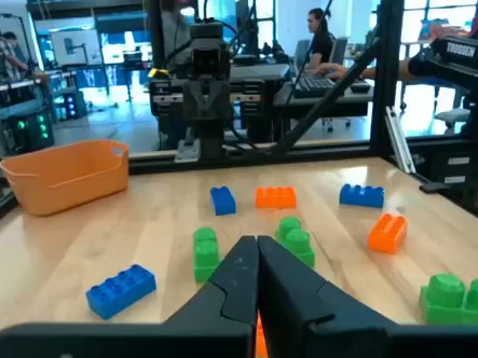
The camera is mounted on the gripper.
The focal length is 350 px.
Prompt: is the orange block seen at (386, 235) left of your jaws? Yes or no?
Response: no

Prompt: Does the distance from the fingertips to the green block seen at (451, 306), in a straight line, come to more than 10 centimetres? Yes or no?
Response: yes

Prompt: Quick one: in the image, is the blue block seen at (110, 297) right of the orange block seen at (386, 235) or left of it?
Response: left

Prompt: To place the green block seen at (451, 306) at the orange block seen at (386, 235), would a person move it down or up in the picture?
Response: up

